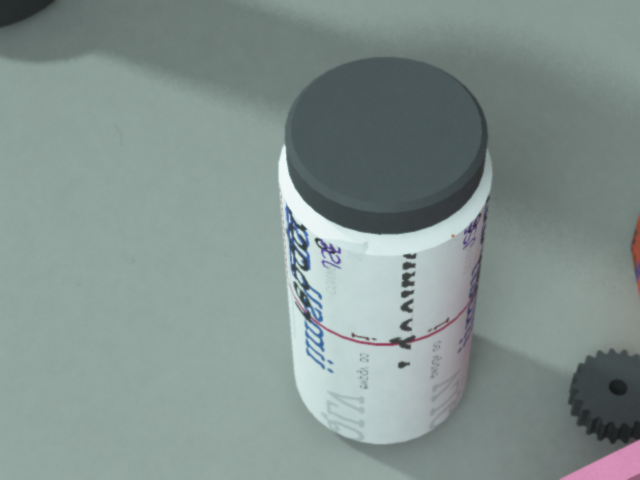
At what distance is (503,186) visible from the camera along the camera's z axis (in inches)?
23.00

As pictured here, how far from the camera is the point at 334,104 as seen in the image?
0.416 meters

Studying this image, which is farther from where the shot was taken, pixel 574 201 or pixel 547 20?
pixel 547 20

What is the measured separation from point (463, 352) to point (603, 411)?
0.063 m

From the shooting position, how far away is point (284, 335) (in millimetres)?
543

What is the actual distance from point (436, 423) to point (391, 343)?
7.2cm

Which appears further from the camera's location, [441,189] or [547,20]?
[547,20]

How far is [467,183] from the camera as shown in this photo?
400 millimetres

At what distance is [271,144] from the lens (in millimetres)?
601

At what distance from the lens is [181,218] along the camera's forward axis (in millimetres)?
578

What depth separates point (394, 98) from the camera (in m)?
0.417

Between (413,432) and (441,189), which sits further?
(413,432)

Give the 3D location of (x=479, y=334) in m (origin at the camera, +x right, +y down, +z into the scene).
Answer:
(0.064, 0.038, 0.541)

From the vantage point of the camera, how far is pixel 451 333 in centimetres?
46.0

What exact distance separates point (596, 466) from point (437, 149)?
103 millimetres

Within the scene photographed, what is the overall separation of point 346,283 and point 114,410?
0.144 m

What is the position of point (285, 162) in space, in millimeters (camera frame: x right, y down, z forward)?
(-11, -24, 426)
